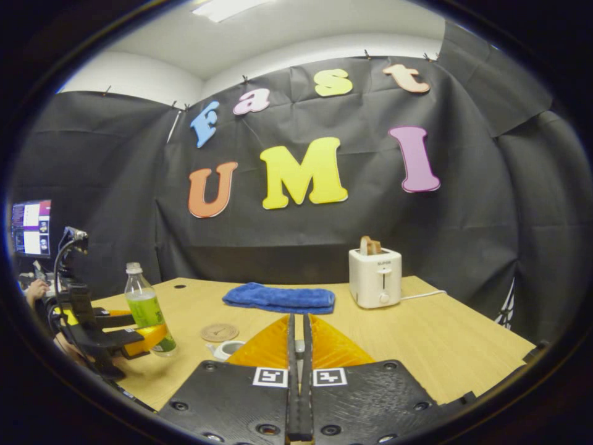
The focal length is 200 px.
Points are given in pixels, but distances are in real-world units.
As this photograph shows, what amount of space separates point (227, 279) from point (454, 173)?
3.522 ft

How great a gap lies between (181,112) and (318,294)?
1.735 metres

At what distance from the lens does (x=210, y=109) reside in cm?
108.4

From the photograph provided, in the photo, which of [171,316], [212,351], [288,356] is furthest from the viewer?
[171,316]

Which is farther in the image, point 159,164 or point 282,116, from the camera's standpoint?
point 159,164

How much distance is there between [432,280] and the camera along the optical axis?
1.928 ft

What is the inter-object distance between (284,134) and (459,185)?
789 mm

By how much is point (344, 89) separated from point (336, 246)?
0.873 m

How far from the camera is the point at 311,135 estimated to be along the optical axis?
31.45 inches

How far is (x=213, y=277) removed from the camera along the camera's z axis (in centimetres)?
85.9

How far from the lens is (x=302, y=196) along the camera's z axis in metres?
0.772

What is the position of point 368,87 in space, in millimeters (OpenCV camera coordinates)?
(352, -771, 722)

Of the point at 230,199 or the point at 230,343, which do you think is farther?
the point at 230,199

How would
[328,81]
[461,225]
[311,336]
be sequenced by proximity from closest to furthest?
[311,336], [461,225], [328,81]

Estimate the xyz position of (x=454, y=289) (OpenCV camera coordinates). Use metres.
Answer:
(0.594, 0.283, 0.530)

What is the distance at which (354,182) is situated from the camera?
70.5cm

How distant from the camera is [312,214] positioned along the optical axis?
0.748 meters

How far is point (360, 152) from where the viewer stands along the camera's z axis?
2.318 feet

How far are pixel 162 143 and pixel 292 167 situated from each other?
103.7 centimetres

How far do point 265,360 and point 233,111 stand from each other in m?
1.307

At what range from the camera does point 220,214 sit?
2.868ft

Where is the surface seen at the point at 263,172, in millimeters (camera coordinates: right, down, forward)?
(-148, -255, 849)

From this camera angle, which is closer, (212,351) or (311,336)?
(311,336)
